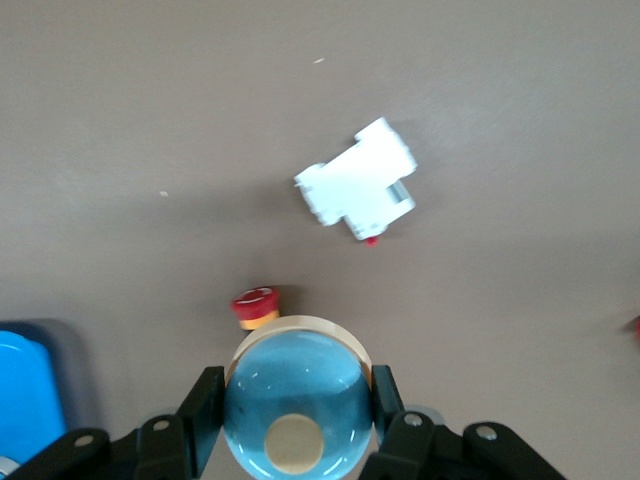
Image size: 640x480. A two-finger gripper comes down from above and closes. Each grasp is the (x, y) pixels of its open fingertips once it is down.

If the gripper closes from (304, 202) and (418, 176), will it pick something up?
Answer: Yes

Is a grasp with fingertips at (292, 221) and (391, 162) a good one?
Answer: No

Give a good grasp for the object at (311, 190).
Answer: [[316, 218], [413, 152]]

